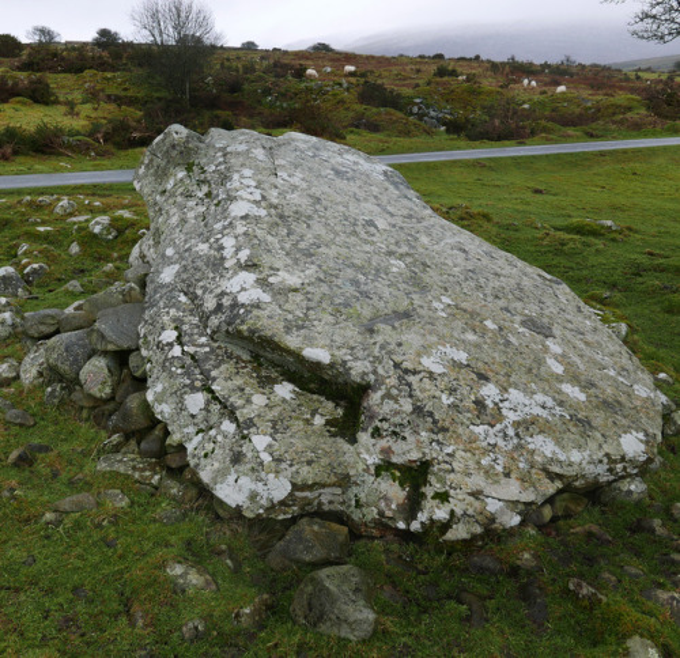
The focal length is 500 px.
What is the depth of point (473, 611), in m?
4.441
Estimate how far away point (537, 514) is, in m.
5.352
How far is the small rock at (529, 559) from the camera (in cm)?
488.3
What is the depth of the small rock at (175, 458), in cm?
578.9
